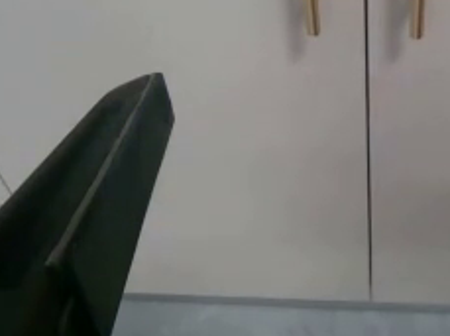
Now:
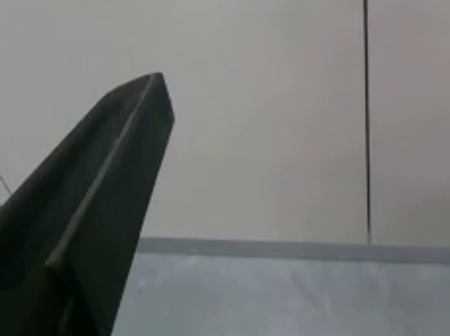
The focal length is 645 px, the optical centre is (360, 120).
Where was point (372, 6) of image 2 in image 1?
[373, 121]
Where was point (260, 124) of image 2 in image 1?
[275, 209]
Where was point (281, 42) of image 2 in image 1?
[295, 147]
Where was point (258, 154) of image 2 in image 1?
[273, 231]
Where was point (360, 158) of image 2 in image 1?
[363, 234]
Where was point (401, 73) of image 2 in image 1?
[399, 171]
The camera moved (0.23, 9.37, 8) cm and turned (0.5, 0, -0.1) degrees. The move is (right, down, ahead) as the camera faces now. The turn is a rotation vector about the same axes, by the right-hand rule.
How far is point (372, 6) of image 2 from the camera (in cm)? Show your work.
Match in image 1: (373, 121)
Lens distortion: small
Corrected for the turn = (373, 121) rotated by (-0.5, 0, 0.1) degrees = (373, 127)
Parallax in y = 127 - 6 = 121 px
Pixels from centre = 127 - 120 = 7 px
Depth = (focal length · move down - pixels from centre · move ahead) / parallax = (645 · 9.37 - 7 · 8) / 121 = (6043.65 - 56) / 121 = 5987.65 / 121 = 49.5 cm
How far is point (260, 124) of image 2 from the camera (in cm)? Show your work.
Match in image 1: (275, 209)
Lens distortion: small
Corrected for the turn = (275, 209) rotated by (-0.5, 0, 0.1) degrees = (275, 215)
Parallax in y = 215 - 124 = 91 px
Pixels from centre = 215 - 120 = 95 px
Depth = (focal length · move down - pixels from centre · move ahead) / parallax = (645 · 9.37 - 95 · 8) / 91 = (6043.65 - 760) / 91 = 5283.65 / 91 = 58.1 cm
